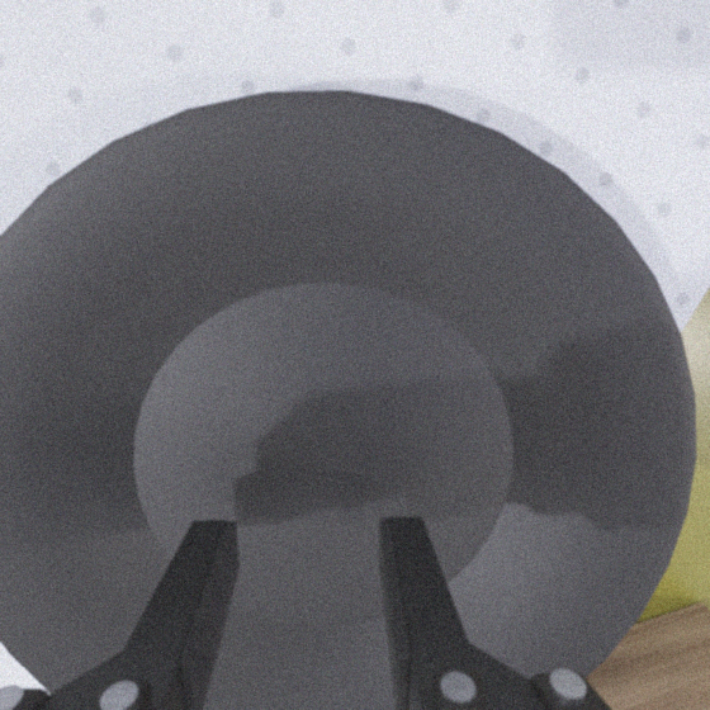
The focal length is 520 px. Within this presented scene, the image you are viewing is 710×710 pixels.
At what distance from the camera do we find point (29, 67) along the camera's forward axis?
0.103 m

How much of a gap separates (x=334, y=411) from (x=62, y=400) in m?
0.058

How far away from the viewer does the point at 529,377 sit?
118 millimetres

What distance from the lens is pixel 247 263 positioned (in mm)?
108

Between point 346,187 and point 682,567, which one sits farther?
point 682,567

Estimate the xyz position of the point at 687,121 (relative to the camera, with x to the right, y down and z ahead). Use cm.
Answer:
(7.1, -5.0, 11.2)

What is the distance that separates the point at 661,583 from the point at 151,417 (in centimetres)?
14.2

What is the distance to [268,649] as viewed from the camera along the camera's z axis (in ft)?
0.441

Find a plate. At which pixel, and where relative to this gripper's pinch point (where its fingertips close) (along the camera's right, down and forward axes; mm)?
(332, 394), offset (5, -32, 5)

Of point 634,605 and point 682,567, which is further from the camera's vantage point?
point 682,567

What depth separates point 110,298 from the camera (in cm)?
10.4

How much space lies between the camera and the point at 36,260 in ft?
0.316

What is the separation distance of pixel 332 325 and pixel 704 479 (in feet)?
0.346

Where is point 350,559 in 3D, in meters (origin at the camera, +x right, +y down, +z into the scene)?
(-0.001, 0.052, 0.132)

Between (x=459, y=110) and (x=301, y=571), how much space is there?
0.114 meters

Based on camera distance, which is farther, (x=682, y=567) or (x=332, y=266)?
(x=682, y=567)

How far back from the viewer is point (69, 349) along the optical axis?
0.348 ft

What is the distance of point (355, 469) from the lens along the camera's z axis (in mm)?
125
